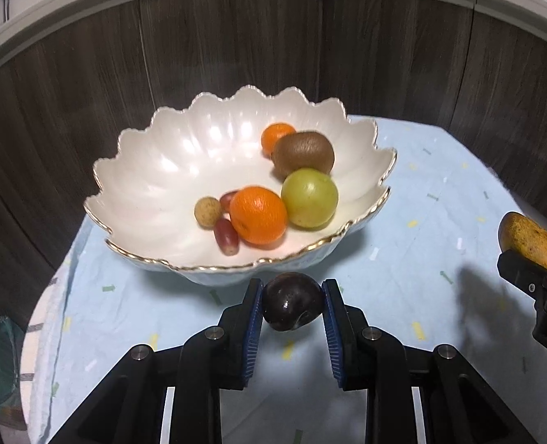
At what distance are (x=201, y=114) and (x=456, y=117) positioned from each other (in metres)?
0.458

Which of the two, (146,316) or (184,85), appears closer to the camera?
(146,316)

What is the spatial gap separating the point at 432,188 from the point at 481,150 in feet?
0.803

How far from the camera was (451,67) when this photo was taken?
1.039 feet

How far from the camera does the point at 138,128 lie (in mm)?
428

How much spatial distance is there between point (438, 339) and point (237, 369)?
6.23 inches

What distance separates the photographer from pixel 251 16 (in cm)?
40.6

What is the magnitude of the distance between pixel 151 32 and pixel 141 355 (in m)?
0.499

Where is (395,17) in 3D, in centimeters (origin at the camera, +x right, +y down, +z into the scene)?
(23.9, -42.4, 34.3)

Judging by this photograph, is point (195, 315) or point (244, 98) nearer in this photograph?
point (195, 315)

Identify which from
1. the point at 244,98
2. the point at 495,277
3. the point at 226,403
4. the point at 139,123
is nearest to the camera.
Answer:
the point at 226,403

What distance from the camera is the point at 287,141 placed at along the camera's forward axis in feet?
0.778

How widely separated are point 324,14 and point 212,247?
25.12 inches

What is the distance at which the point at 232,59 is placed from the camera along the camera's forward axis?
45.6cm

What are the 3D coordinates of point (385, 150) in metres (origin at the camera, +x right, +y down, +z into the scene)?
(0.100, -0.065, 0.205)

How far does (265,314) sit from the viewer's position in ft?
0.347

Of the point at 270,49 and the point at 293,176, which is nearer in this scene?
the point at 293,176

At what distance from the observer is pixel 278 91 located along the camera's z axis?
1.893 feet

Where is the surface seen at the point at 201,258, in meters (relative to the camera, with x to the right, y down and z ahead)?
(-0.057, 0.028, 0.193)

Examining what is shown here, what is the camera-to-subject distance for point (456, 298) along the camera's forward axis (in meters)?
0.162

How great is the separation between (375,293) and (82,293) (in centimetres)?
25.6

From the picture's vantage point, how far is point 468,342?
0.438 ft

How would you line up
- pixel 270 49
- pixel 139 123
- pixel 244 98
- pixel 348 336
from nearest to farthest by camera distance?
pixel 348 336, pixel 244 98, pixel 139 123, pixel 270 49
